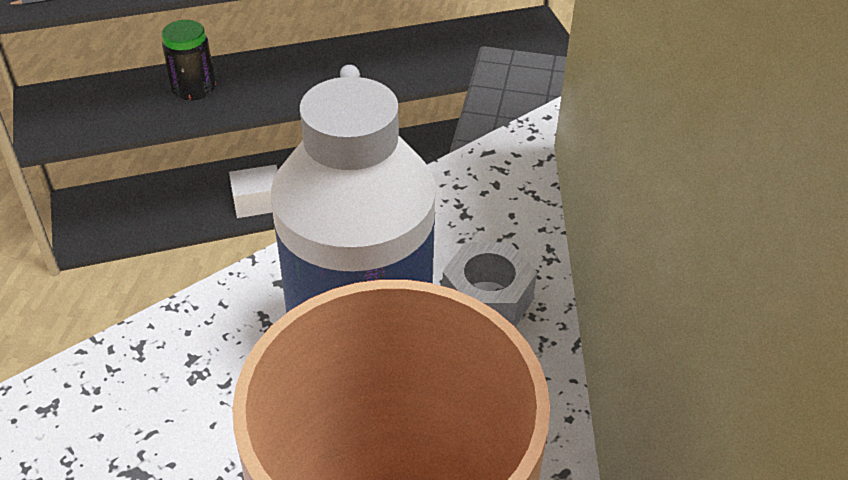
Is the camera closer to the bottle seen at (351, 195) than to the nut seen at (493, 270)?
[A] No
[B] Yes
B

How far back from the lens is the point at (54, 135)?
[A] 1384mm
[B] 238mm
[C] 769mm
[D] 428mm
A

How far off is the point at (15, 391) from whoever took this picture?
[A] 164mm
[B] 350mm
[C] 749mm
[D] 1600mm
B

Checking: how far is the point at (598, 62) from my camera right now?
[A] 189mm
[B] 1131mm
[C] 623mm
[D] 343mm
D

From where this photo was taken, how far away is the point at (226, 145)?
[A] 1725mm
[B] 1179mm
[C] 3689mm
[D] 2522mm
A

